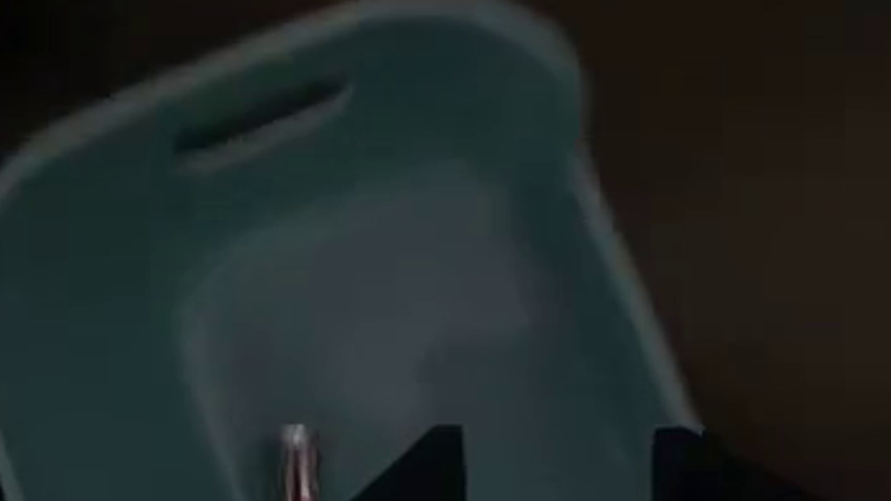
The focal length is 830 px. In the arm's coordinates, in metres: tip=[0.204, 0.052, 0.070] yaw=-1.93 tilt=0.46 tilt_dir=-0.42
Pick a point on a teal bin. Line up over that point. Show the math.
Teal bin: at (98, 236)
Where the gripper would land: (521, 443)
Error right in the picture ≈ -0.080 m
Error up in the picture ≈ 0.038 m
Picture right, in the arm's axes = (cos(yaw), sin(yaw)) = (cos(-1.93), sin(-1.93)) = (-0.352, -0.936)
Picture up, in the arm's axes = (-sin(yaw), cos(yaw)) = (0.936, -0.352)
Move = error right × picture right + error up × picture up = -0.080 × (-0.352, -0.936) + 0.038 × (0.936, -0.352) = (0.064, 0.062) m
New position = tip + move = (0.204, 0.052) + (0.064, 0.062) = (0.268, 0.114) m
Length of the move = √(0.064² + 0.062²) = 0.089 m
Lined up to begin with (within 0.02 m)? 0.089 ≥ 0.02, so no
